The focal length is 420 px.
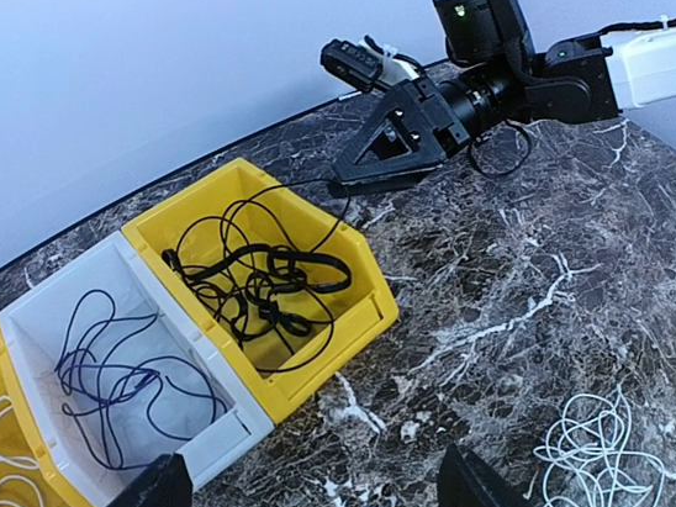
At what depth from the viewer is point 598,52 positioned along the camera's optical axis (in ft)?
0.790

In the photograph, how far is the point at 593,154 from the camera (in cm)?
48.6

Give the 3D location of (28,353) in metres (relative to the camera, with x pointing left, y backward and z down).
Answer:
(0.214, -0.235, 0.071)

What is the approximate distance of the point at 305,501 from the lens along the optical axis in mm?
242

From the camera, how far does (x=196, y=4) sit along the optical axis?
38.7cm

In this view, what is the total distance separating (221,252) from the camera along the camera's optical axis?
1.181ft

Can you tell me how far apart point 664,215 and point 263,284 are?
1.550 feet

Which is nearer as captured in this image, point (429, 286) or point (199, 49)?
point (429, 286)

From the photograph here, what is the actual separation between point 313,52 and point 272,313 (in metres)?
0.384

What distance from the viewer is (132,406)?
277 mm

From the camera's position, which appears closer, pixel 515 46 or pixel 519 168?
pixel 515 46

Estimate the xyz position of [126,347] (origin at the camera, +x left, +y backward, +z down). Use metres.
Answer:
(0.172, -0.311, 0.077)

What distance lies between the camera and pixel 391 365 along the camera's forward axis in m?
0.308

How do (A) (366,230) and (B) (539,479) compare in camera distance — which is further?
(A) (366,230)

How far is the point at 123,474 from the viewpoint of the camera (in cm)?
23.5

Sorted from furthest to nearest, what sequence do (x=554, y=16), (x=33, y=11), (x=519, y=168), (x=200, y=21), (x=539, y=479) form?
(x=554, y=16) > (x=519, y=168) > (x=200, y=21) > (x=33, y=11) > (x=539, y=479)

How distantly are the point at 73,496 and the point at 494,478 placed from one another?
0.225 m

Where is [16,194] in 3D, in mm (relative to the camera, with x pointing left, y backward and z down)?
(350, -367, -65)

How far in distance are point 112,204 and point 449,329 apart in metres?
0.392

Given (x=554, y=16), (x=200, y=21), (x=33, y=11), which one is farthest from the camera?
(x=554, y=16)

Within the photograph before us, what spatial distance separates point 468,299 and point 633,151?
397 mm

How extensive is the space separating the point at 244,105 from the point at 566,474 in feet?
1.703

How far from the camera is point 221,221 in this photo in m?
0.339
